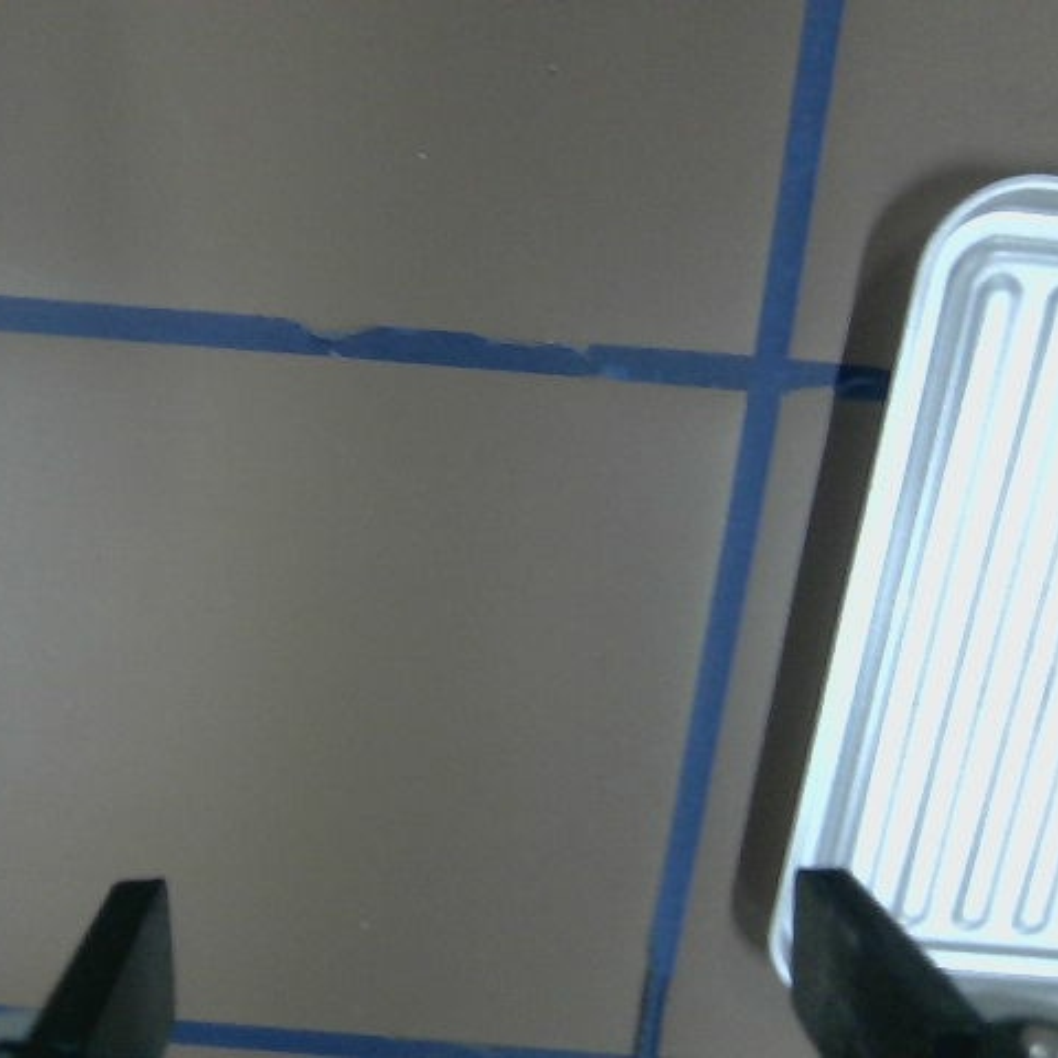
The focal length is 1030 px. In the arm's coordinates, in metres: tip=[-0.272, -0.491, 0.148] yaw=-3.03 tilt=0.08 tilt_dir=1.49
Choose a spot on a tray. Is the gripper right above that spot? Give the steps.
Tray: pixel (970, 660)
Spot straight below the gripper: (446, 620)
Error right in the image ≈ 0.158 m
Error up in the image ≈ -0.015 m
Image right, in the arm's axes = (cos(yaw), sin(yaw)) = (cos(-3.03), sin(-3.03)) = (-0.994, -0.111)
Image up, in the arm's axes = (-sin(yaw), cos(yaw)) = (0.111, -0.994)
Move = error right · image right + error up · image up = 0.158 · (-0.994, -0.111) + (-0.015) · (0.111, -0.994) = (-0.159, -0.003) m
New position = tip + move = (-0.272, -0.491) + (-0.159, -0.003) = (-0.431, -0.494) m
Distance to move = √((-0.159)² + (-0.003)²) = 0.159 m
Lined up (within 0.02 m)? 0.159 ≥ 0.02, so no
